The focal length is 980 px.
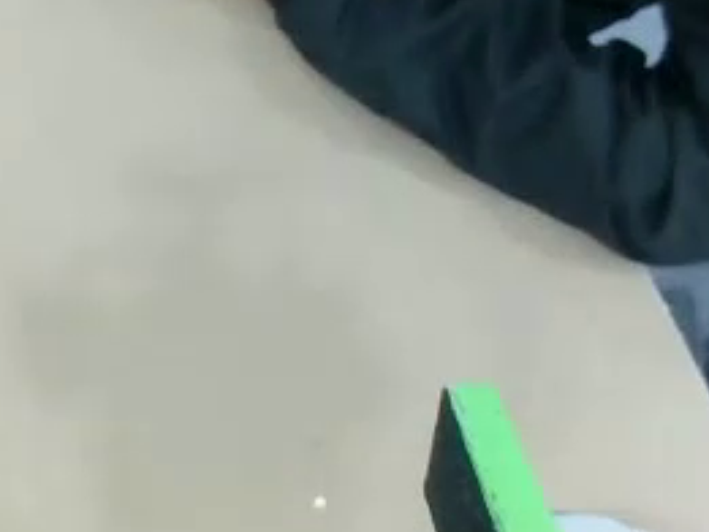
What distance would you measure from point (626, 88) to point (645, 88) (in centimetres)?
1.4

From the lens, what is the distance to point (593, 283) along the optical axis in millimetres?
540

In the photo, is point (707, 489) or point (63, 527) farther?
point (707, 489)

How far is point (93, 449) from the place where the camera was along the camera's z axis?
48.8cm

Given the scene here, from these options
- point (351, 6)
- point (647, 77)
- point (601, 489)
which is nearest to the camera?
point (351, 6)

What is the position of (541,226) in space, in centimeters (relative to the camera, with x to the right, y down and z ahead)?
(10.3, -2.1, 53.5)

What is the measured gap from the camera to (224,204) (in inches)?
19.85

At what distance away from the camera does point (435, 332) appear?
52.2cm

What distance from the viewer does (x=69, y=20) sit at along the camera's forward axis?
493 mm

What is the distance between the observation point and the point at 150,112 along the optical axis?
0.499m

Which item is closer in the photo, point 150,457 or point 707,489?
point 150,457

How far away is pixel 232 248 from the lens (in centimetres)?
50.4

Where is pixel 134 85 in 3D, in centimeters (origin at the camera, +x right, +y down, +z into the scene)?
(-11.3, -9.3, 49.8)

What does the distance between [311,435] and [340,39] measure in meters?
0.202

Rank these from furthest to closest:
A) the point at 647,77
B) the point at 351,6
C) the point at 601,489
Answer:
1. the point at 601,489
2. the point at 647,77
3. the point at 351,6

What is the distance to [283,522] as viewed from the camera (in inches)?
19.82

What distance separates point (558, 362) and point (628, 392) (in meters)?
0.047

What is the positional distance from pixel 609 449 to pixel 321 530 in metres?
0.166

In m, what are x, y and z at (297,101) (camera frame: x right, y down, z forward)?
(-0.029, -0.086, 0.513)

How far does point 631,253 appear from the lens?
20.29 inches

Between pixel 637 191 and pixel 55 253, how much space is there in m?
0.297

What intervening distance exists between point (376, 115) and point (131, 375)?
186 mm
